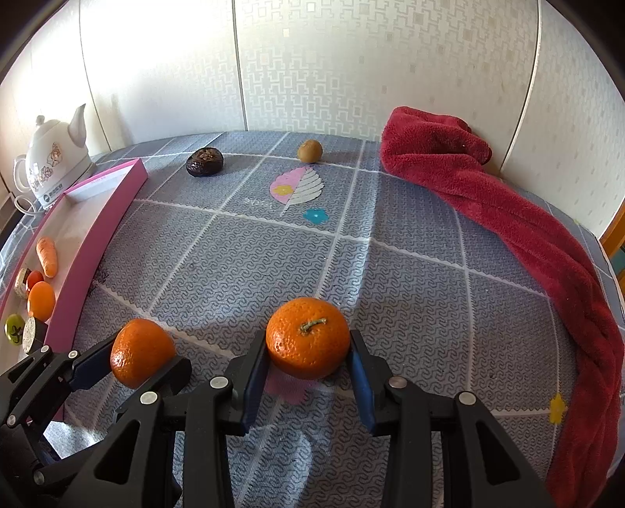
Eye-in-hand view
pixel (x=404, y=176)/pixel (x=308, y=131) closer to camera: pixel (x=404, y=176)
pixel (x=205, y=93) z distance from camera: 26.6 cm
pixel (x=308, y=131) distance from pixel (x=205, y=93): 17.6 cm
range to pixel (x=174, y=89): 25.7 cm
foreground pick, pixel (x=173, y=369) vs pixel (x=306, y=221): pixel (x=173, y=369)
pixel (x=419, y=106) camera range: 22.4 cm
